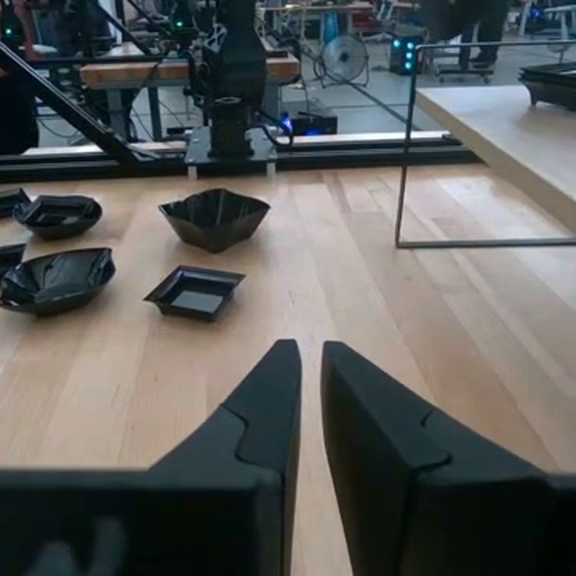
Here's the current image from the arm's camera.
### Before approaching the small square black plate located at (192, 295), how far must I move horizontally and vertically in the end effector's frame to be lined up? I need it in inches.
2.7 inches to the left, 4.0 inches down.

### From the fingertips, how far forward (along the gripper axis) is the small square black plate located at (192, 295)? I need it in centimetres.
Approx. 31.3 centimetres.

